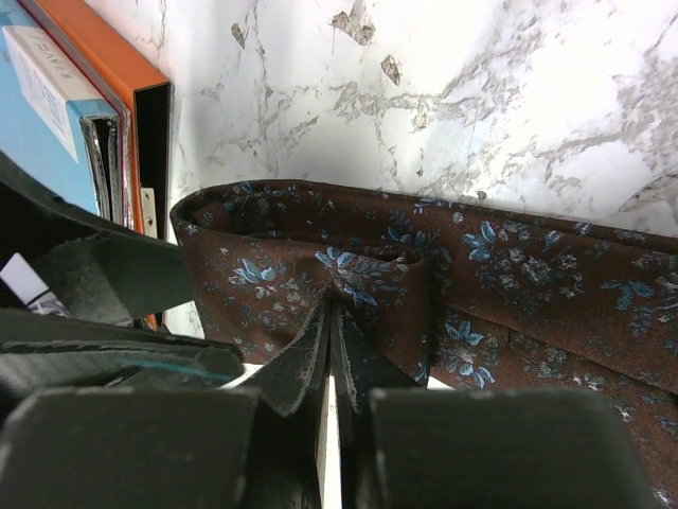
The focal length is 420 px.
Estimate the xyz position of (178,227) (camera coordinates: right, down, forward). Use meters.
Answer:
(-0.057, -0.010, 0.148)

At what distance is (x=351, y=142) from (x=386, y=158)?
1.6 cm

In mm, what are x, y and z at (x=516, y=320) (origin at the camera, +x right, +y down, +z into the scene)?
(52, 19, 120)

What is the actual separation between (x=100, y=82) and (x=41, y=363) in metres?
0.166

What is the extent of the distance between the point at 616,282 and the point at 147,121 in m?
0.235

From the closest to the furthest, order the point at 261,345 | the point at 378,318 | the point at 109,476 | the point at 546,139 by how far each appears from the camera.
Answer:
1. the point at 109,476
2. the point at 546,139
3. the point at 378,318
4. the point at 261,345

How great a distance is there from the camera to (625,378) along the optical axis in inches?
4.10

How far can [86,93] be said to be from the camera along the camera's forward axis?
218 millimetres

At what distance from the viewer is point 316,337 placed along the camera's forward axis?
11.0cm

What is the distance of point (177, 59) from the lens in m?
0.210

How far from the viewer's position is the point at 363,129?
0.477 feet

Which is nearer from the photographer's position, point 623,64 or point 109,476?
point 109,476

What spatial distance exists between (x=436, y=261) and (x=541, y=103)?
54 millimetres

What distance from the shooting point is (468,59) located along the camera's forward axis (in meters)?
0.113

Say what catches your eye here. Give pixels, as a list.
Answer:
- tie (509,276)

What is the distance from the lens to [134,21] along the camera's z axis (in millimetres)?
225

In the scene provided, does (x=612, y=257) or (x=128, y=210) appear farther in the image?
(x=128, y=210)

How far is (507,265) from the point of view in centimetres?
11.5
